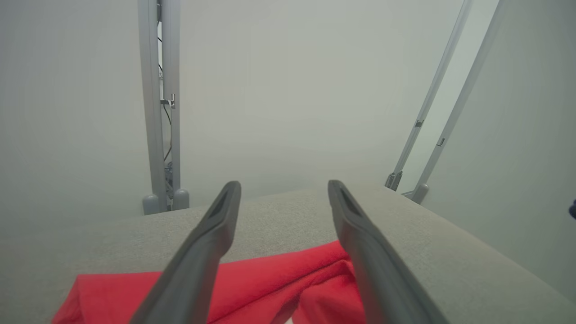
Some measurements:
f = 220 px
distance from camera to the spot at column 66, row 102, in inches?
about 16.5 inches
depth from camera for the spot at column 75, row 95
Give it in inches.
about 16.5 inches
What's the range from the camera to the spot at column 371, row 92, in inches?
about 32.1 inches
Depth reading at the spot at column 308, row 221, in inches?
about 15.2 inches
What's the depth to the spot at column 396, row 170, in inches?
about 43.8 inches
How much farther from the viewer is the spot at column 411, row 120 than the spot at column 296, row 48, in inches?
about 15.5 inches
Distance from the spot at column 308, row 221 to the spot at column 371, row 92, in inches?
about 24.2 inches
